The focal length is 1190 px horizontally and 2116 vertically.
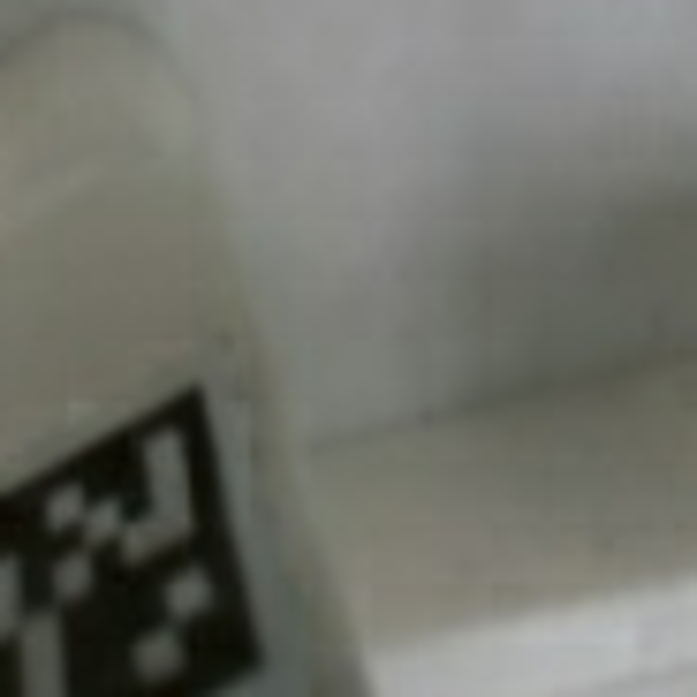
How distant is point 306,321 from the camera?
14.7 centimetres

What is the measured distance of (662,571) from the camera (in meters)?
0.136

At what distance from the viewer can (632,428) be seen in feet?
0.497

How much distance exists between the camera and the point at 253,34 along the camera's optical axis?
136mm

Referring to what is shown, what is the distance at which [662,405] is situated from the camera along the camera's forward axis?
0.505ft

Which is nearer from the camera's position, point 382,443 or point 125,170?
point 125,170

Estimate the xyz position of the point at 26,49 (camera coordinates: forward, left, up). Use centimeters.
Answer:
(12.9, 3.6, 1.9)

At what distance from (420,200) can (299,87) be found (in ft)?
0.057

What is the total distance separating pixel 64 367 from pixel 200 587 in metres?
0.021

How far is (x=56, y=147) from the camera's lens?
11.6cm

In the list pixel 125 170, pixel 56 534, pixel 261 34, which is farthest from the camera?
pixel 261 34

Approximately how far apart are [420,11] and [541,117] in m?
0.017

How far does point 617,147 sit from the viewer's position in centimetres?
15.0

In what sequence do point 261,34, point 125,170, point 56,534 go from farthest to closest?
point 261,34 → point 125,170 → point 56,534

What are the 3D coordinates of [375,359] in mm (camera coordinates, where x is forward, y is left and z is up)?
(150, -3, -1)

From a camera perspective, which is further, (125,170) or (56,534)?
(125,170)

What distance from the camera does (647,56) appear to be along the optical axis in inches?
5.81

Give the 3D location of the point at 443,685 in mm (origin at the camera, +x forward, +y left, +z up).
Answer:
(132, -10, -20)

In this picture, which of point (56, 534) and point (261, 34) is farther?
point (261, 34)

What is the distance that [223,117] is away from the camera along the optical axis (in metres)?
0.138

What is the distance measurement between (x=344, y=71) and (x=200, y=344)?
0.168ft

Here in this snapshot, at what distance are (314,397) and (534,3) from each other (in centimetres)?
3.7

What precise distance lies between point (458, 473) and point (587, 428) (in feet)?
0.055
